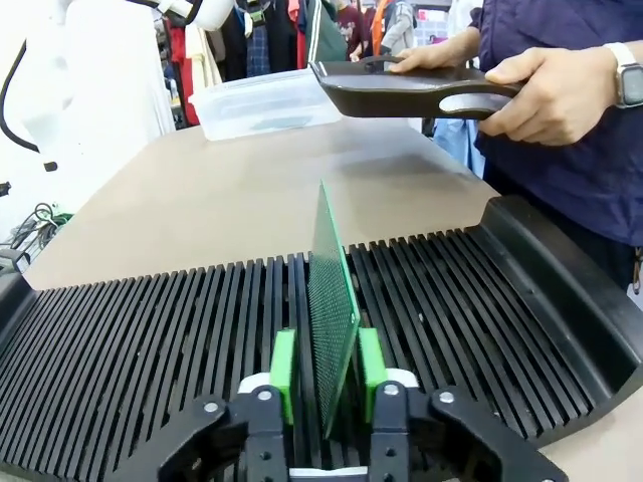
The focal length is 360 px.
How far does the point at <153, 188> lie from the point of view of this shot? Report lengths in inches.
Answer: 20.7 inches
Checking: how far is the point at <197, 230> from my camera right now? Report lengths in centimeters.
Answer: 37.3 centimeters
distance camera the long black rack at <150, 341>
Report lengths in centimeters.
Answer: 20.7 centimeters
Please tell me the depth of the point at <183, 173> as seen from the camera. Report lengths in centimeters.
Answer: 56.2 centimeters
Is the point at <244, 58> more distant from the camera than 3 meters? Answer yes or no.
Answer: no
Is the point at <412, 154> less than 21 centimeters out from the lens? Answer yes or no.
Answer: no
